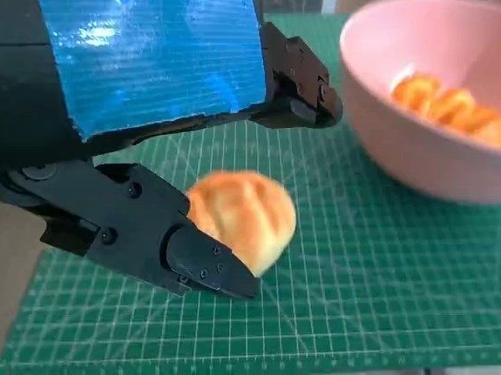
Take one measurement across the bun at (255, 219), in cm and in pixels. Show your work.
Physical span ≈ 6.7 cm
Endpoints: (204, 176), (286, 245)
Apparent span = √((286 − 204)² + (245 − 176)²) = 107 px
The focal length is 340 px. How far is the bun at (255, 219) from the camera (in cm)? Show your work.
Depth = focal length × physical span / apparent span = 340 × 6.7 / 107 = 21.3 cm
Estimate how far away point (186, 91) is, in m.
0.067
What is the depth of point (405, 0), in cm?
27.1
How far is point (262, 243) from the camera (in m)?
0.192
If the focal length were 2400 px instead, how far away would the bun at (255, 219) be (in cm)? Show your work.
Depth = focal length × physical span / apparent span = 2400 × 6.7 / 107 = 150.3 cm
